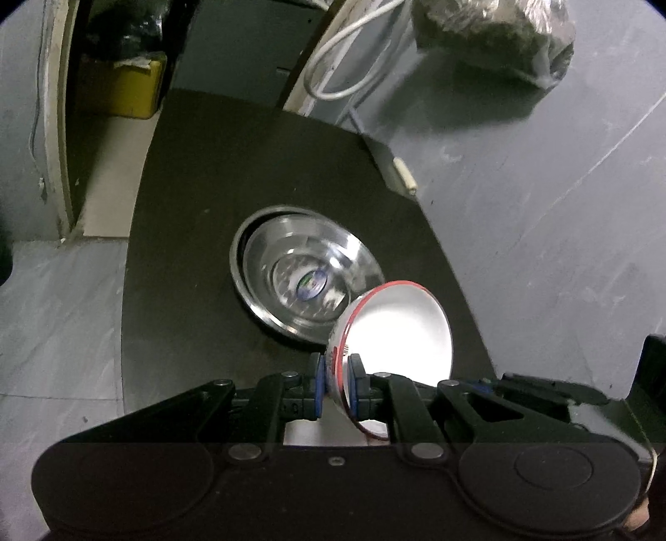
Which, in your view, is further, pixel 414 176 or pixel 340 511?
pixel 414 176

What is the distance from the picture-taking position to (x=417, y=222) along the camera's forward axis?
0.55 metres

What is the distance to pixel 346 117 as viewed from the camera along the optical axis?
2.615 feet

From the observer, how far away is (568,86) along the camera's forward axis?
30.1 cm

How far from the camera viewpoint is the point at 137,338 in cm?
21.8

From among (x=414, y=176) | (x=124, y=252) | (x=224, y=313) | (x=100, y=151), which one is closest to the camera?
(x=224, y=313)

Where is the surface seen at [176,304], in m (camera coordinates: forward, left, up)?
(0.252, 0.143, -0.016)

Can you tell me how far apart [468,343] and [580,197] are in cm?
27.9

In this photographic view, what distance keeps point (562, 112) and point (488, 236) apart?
9.88 inches

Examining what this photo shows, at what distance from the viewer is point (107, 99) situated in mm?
1087

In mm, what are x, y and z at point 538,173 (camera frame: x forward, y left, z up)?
(376, -307, 172)

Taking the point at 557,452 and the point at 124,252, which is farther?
the point at 124,252

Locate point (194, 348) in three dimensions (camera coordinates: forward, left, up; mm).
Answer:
(242, 121, -53)

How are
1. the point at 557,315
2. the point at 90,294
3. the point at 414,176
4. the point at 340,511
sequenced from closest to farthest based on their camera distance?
the point at 340,511 → the point at 557,315 → the point at 414,176 → the point at 90,294

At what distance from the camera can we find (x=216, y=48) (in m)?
0.80

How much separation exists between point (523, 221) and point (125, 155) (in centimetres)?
159.3

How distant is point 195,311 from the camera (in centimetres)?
26.0

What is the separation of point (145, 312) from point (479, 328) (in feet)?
1.54

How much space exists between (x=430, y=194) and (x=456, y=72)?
0.27 metres

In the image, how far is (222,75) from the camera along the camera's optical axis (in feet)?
2.98

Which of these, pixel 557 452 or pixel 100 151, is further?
pixel 100 151

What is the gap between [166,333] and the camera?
0.23m

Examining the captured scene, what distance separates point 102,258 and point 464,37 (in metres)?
1.23
